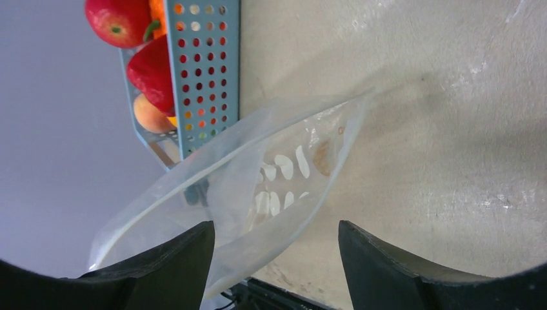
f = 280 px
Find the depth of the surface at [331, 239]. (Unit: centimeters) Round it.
29
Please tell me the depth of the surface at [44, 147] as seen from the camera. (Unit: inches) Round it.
22
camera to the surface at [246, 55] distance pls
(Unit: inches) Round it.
12
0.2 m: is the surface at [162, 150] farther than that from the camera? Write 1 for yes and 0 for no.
1
